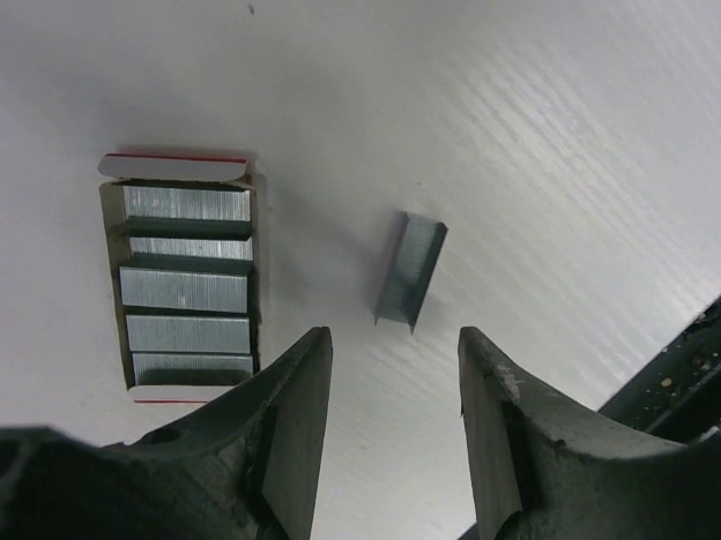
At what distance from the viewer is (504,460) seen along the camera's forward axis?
0.261 feet

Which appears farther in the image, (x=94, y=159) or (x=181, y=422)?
(x=94, y=159)

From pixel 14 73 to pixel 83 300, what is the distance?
6.6 centimetres

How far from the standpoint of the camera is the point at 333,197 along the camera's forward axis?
151mm

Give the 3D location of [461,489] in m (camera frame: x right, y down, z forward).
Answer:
(0.039, 0.084, 0.187)

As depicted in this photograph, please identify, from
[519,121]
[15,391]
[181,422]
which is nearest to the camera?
[181,422]

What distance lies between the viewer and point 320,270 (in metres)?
0.16

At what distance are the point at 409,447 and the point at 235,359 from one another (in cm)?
7.1

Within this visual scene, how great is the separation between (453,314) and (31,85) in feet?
0.45

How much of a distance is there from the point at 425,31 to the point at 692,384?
16.3 centimetres

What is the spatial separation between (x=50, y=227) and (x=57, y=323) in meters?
0.03

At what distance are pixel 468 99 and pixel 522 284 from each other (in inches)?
2.42

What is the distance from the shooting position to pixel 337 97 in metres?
0.14

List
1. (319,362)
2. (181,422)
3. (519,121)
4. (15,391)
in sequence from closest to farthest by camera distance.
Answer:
(181,422) → (319,362) → (519,121) → (15,391)

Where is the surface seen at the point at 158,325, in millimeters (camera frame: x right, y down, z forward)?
(-60, 17, 155)

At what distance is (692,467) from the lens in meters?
0.04

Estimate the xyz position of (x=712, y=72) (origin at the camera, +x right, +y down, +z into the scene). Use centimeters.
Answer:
(10.6, -6.0, 14.0)

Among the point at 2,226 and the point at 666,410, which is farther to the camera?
the point at 666,410

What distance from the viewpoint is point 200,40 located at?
5.43 inches

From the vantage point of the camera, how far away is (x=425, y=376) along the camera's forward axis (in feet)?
0.56

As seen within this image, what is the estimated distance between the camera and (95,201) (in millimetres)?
151

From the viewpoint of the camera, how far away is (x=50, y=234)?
154mm

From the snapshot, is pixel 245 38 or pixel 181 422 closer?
pixel 181 422
